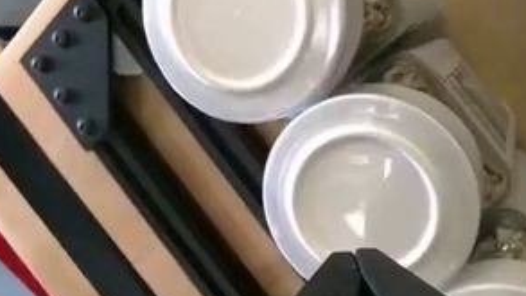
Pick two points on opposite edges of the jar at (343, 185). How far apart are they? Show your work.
Real size ≈ 4.5 cm
Edge pixels: (265, 179), (480, 196)
Size in pixels = √((480 - 265)² + (196 - 179)²) = 216 px
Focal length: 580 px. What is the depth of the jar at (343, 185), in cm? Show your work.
Distance from the camera = focal length × real size / size in pixels = 580 × 4.5 / 216 = 12.1 cm
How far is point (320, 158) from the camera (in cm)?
12.3
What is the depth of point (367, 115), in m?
0.118
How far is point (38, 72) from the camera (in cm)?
29.6
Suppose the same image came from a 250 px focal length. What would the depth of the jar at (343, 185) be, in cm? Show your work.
Distance from the camera = focal length × real size / size in pixels = 250 × 4.5 / 216 = 5.2 cm
